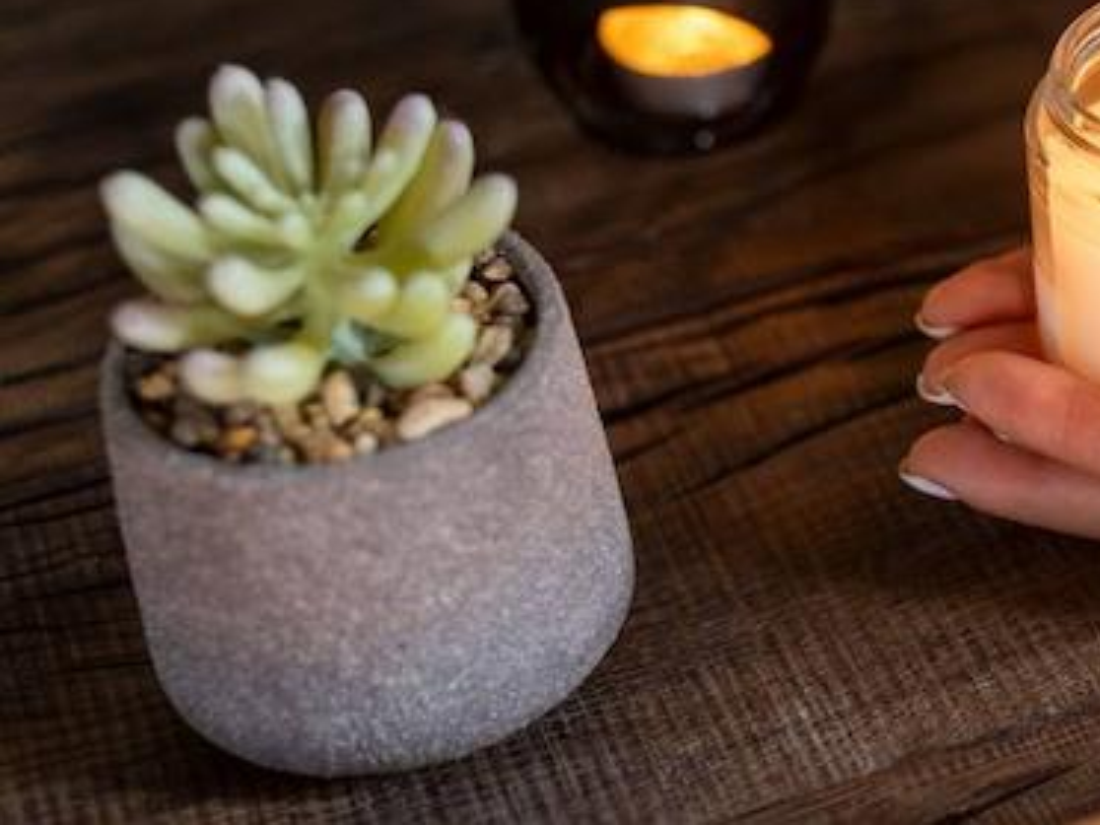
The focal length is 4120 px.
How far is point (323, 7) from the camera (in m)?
0.979
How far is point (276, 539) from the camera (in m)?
0.715
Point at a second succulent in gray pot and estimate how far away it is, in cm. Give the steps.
Pixel: (356, 442)
Endpoints: (273, 81), (427, 761)
Apparent span = √((427 - 273)² + (761 - 81)²) = 697 px
True span ≈ 12.3 cm
Depth = focal length · true span / apparent span = 4120 · 12.3 / 697 = 72.7 cm
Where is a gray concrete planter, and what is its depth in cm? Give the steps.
Pixel: (385, 572)
Endpoints: (143, 631), (622, 507)
Apparent span = √((622 - 143)² + (631 - 507)²) = 495 px
True span ≈ 8.8 cm
Depth = focal length · true span / apparent span = 4120 · 8.8 / 495 = 73.2 cm
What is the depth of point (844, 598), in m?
0.800
